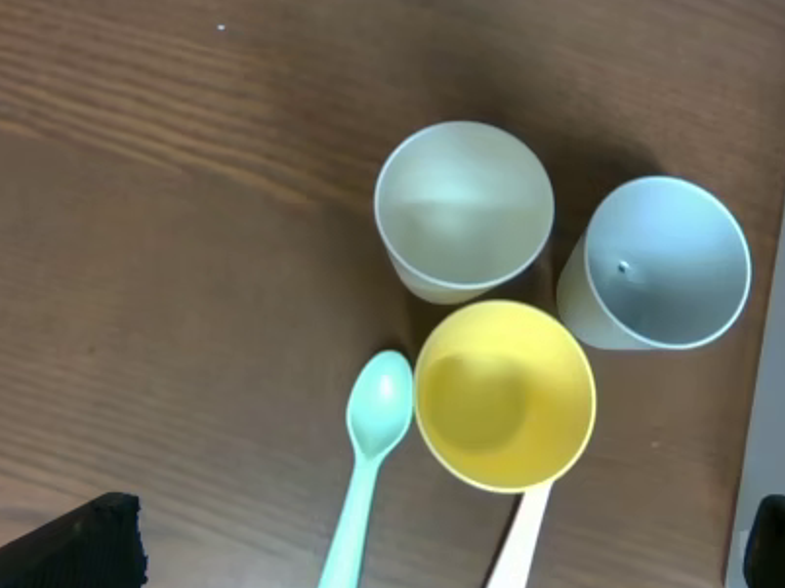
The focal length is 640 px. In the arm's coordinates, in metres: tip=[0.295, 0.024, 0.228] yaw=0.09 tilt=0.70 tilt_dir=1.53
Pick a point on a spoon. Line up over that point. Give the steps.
Spoon: at (381, 399)
Going straight down, the gripper lands at: (381, 477)
Gap right in the picture ≈ -0.001 m
Gap up in the picture ≈ 0.039 m
Picture right, in the arm's axes = (cos(yaw), sin(yaw)) = (cos(0.09), sin(0.09)) = (0.996, 0.090)
Picture up, in the arm's axes = (-sin(yaw), cos(yaw)) = (-0.090, 0.996)
Move = gap right * picture right + gap up * picture up = -0.001 * (0.996, 0.090) + 0.039 * (-0.090, 0.996) = (-0.005, 0.039) m
Goal = tip + move = (0.295, 0.024) + (-0.005, 0.039) = (0.290, 0.063) m
Distance to move = sqrt((-0.005)^2 + 0.039^2) = 0.039 m
Already lined up (within 0.02 m)? 0.039 >= 0.02, so no
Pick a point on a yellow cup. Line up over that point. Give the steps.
Yellow cup: at (502, 372)
Going straight down, the gripper lands at: (381, 477)
Gap right in the picture ≈ 0.061 m
Gap up in the picture ≈ 0.055 m
Picture right, in the arm's axes = (cos(yaw), sin(yaw)) = (cos(0.09), sin(0.09)) = (0.996, 0.090)
Picture up, in the arm's axes = (-sin(yaw), cos(yaw)) = (-0.090, 0.996)
Move = gap right * picture right + gap up * picture up = 0.061 * (0.996, 0.090) + 0.055 * (-0.090, 0.996) = (0.056, 0.060) m
Goal = tip + move = (0.295, 0.024) + (0.056, 0.060) = (0.351, 0.084) m
Distance to move = sqrt(0.056^2 + 0.060^2) = 0.082 m
Already lined up (within 0.02 m)? 0.082 >= 0.02, so no
